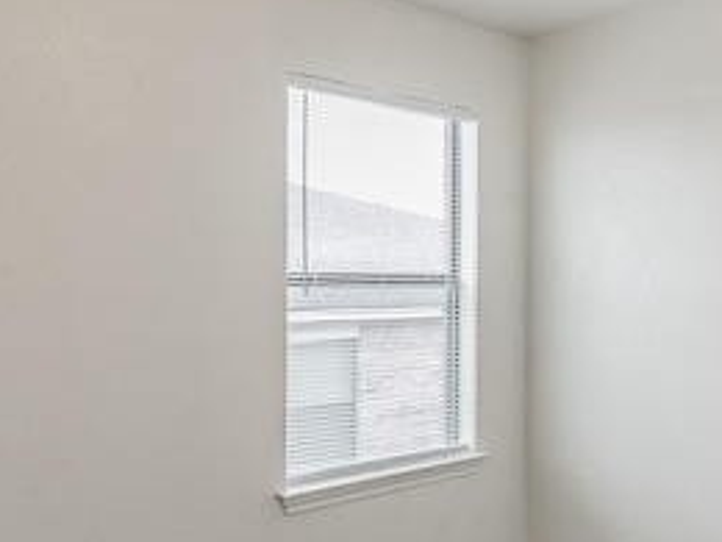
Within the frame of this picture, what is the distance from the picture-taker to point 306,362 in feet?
10.4

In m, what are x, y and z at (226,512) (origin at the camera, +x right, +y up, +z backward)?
(-0.43, -0.83, -2.90)

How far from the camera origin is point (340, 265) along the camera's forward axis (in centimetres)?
325

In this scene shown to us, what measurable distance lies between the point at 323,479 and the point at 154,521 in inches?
25.2

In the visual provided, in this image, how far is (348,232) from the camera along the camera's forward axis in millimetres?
3272

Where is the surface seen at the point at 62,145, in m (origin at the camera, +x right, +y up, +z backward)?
(-0.84, 0.36, -2.63)

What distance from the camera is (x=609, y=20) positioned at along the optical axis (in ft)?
11.0

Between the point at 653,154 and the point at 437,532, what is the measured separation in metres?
1.82

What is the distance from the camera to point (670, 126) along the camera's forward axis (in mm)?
3092

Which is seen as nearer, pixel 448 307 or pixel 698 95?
pixel 698 95

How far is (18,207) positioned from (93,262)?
25 cm

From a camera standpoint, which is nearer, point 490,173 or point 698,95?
point 698,95

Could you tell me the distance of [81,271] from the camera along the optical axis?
2650 mm

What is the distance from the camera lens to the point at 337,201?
3.24m

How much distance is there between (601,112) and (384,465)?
5.71 ft

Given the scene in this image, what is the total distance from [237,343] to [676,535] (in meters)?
1.85

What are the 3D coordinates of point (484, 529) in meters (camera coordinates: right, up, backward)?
(0.57, -1.16, -3.57)

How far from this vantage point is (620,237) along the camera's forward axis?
330 cm

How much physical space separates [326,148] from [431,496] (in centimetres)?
149

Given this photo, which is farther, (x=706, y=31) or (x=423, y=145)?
(x=423, y=145)

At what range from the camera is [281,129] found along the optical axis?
3.03m
